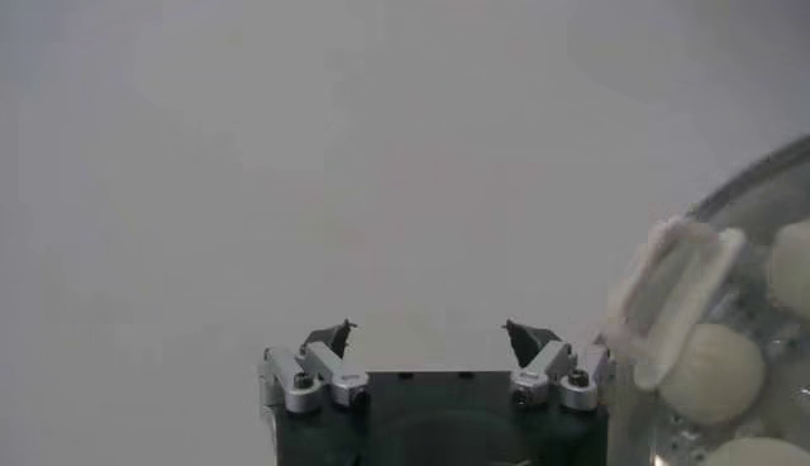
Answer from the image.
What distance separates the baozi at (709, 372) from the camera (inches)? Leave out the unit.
11.6
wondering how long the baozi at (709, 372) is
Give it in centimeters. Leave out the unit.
7.5
